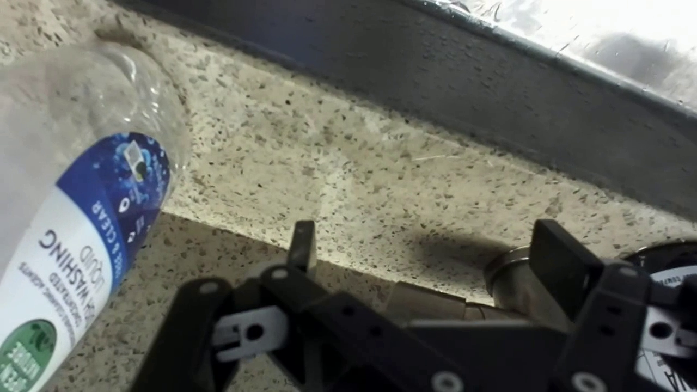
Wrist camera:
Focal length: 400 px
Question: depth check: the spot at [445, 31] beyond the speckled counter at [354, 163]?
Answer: yes

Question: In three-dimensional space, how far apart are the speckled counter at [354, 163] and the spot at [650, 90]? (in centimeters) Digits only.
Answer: 27.4

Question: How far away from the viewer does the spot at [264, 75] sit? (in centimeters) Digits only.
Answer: 17.9

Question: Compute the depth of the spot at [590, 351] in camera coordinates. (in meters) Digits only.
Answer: 0.077

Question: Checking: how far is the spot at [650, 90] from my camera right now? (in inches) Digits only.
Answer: 12.7

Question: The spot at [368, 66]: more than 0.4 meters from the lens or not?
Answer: no

